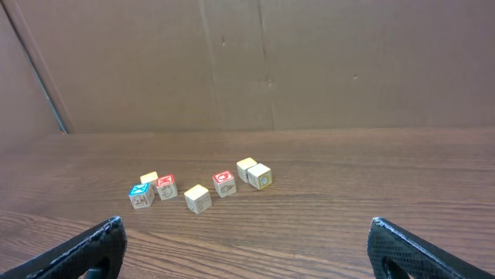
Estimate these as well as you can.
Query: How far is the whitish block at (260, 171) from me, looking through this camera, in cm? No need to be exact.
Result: About 43cm.
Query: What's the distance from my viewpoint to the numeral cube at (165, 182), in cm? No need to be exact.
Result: About 44cm.
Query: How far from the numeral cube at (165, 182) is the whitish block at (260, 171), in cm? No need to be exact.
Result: About 17cm.
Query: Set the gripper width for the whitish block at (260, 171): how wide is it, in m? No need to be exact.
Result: About 0.04m.
